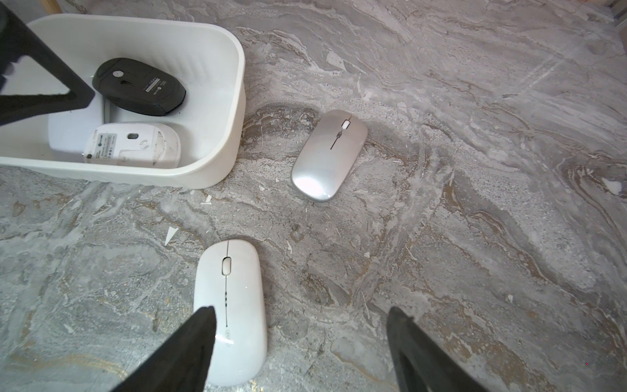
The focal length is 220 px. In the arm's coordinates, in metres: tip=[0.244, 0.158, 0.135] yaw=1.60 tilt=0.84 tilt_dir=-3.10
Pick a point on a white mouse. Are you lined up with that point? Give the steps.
White mouse: at (227, 289)
Spot straight below the gripper: (302, 300)
Offset right in the image ~ -0.066 m
Offset up in the image ~ 0.009 m
Image right, in the arm's axes = (cos(yaw), sin(yaw)) = (cos(1.60), sin(1.60)) = (-0.029, 1.000)
Image up, in the arm's axes = (-sin(yaw), cos(yaw)) = (-1.000, -0.029)
Move = offset right * image right + offset up * image up = -0.066 * (-0.029, 1.000) + 0.009 * (-1.000, -0.029) = (-0.007, -0.066) m
Target = tip + move = (0.244, 0.158) + (-0.007, -0.066) = (0.237, 0.092) m
Distance to move = sqrt((-0.007)**2 + (-0.066)**2) = 0.066 m
Lined up (within 0.02 m)? 0.066 >= 0.02, so no
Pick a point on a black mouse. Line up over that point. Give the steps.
Black mouse: at (140, 89)
Spot straight below the gripper: (302, 300)
Offset right in the image ~ -0.188 m
Offset up in the image ~ 0.206 m
Image right, in the arm's axes = (cos(yaw), sin(yaw)) = (cos(1.60), sin(1.60)) = (-0.029, 1.000)
Image up, in the arm's axes = (-sin(yaw), cos(yaw)) = (-1.000, -0.029)
Move = offset right * image right + offset up * image up = -0.188 * (-0.029, 1.000) + 0.206 * (-1.000, -0.029) = (-0.201, -0.194) m
Target = tip + move = (0.244, 0.158) + (-0.201, -0.194) = (0.043, -0.036) m
Distance to move = sqrt((-0.201)**2 + (-0.194)**2) = 0.279 m
Already lined up (within 0.02 m)? 0.279 >= 0.02, so no
